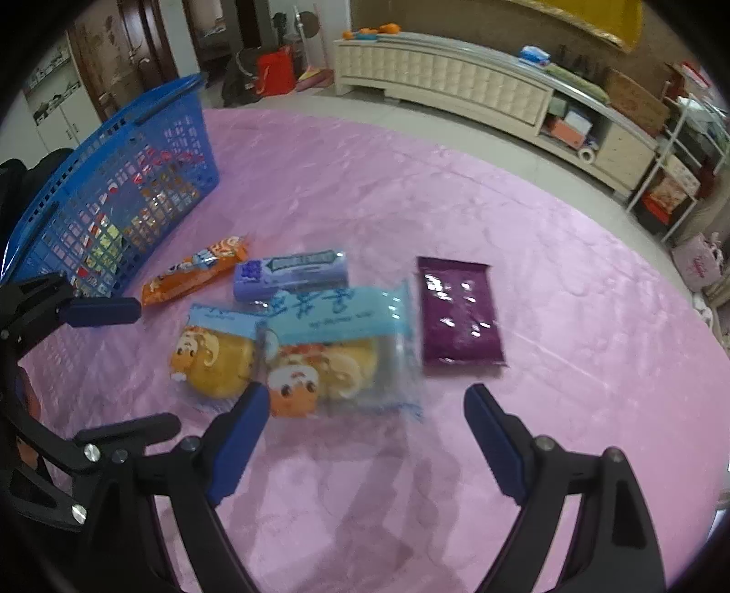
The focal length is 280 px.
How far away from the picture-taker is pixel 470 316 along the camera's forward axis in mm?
169

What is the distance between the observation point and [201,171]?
0.219 metres

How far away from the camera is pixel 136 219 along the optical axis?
174 mm

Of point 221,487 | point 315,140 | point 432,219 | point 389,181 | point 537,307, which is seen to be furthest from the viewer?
point 315,140

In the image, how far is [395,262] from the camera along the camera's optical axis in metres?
0.197

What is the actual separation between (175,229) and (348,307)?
21.5 cm

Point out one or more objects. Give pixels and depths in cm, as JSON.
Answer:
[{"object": "purple packet", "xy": [459, 313], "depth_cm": 17.0}, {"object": "larger cake bag", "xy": [338, 351], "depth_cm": 13.5}]

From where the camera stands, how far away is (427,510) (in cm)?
12.4

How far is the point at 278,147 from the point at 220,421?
307 mm

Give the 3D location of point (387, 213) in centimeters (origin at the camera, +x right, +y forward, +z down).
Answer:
(1.6, 22.0, -7.9)

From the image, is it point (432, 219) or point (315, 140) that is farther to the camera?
point (315, 140)

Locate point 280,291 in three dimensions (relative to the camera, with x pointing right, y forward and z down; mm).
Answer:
(-50, 157, -11)

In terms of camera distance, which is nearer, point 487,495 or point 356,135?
point 487,495

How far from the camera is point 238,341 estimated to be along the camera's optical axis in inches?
5.83

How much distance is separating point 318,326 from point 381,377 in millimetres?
41

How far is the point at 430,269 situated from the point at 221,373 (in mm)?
147

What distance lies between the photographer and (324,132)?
287 millimetres

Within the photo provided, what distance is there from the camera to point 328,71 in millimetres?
1385
